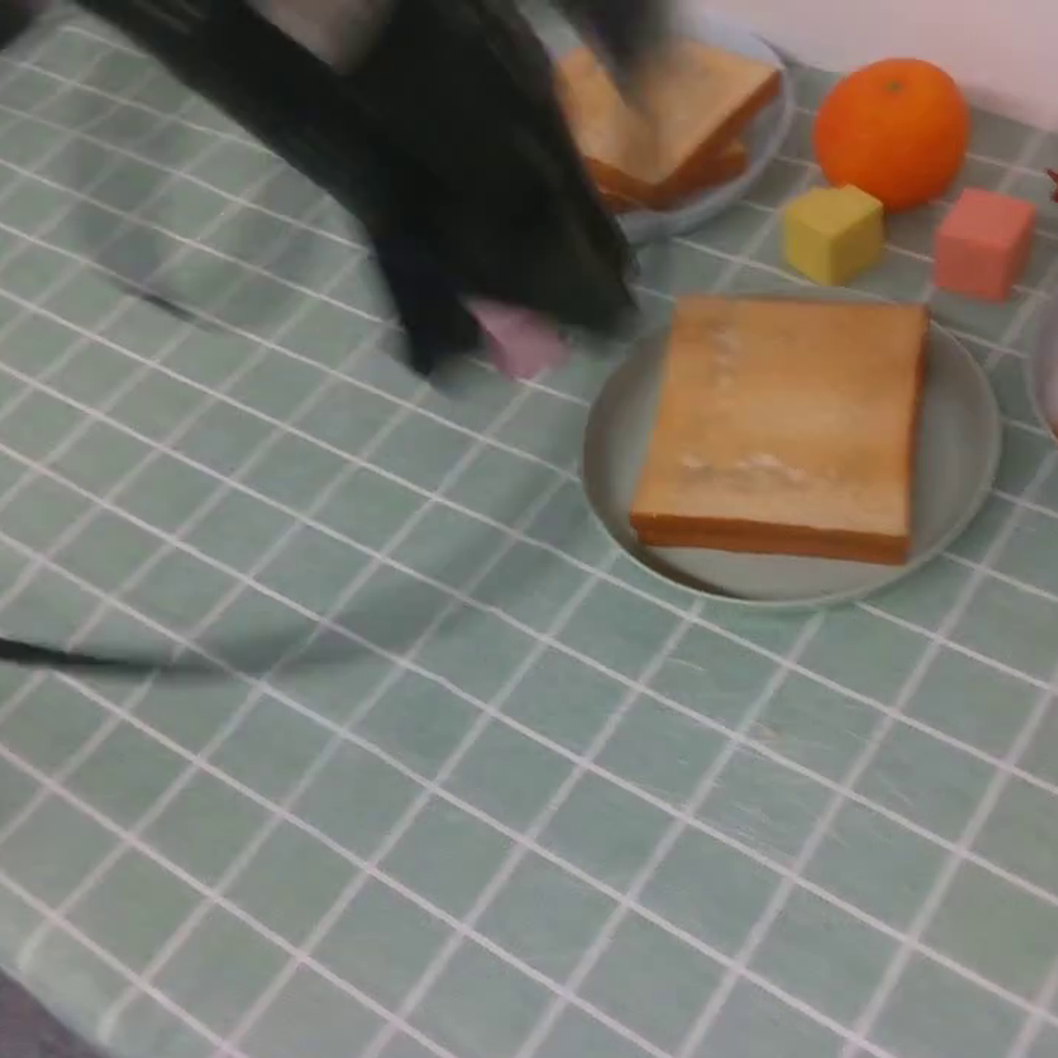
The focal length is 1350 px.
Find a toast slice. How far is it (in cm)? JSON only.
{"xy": [775, 475], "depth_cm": 56.6}
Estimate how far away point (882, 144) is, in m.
0.669
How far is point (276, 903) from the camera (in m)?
0.530
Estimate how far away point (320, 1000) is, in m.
0.505
